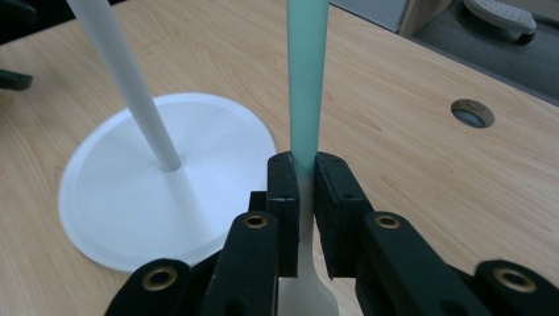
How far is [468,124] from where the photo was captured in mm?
334

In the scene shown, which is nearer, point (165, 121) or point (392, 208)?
point (392, 208)

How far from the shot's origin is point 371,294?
0.228 feet

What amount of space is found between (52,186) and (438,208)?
14.74 inches

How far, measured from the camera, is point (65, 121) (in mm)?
333

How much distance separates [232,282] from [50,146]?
0.353 metres

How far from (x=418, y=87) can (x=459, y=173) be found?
133 millimetres

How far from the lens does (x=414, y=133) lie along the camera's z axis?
0.324 m

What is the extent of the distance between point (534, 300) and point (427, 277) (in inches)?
0.69

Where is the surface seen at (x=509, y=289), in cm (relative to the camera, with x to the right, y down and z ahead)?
(4.2, 2.4, 5.2)

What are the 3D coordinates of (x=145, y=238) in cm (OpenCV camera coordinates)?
(-11.3, 6.9, 24.2)

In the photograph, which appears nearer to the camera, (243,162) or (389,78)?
(243,162)

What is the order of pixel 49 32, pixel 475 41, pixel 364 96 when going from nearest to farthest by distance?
1. pixel 364 96
2. pixel 49 32
3. pixel 475 41

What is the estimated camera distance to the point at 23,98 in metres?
0.355

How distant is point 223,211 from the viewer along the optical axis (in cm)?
25.6

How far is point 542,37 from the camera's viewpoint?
4.892 ft

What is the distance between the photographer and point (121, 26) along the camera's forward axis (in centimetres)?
45.4

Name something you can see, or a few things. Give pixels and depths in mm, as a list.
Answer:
- teal handle (307, 79): 81 mm
